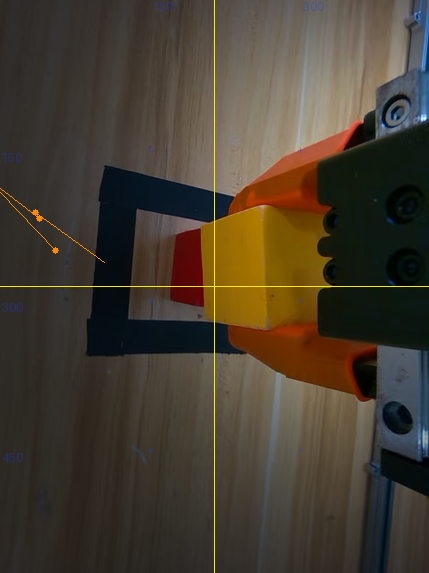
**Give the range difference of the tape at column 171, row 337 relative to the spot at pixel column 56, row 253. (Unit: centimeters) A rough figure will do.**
3 cm

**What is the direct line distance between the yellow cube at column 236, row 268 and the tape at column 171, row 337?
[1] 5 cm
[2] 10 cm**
2

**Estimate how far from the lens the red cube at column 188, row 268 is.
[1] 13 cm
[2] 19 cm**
2

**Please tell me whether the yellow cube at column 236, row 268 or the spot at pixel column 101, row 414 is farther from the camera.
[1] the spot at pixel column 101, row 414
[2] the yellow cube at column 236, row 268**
1

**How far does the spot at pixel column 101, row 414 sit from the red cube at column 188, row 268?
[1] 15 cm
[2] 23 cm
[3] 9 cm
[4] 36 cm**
3

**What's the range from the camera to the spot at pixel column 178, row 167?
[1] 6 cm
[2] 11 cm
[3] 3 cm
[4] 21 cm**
4

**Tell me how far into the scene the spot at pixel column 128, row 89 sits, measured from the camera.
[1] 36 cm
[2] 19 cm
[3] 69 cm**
2

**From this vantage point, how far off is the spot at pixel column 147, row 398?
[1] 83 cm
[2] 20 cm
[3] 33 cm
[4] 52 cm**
2

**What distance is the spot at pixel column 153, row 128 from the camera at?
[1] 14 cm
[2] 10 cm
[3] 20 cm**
3

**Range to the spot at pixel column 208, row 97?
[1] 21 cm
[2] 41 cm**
1

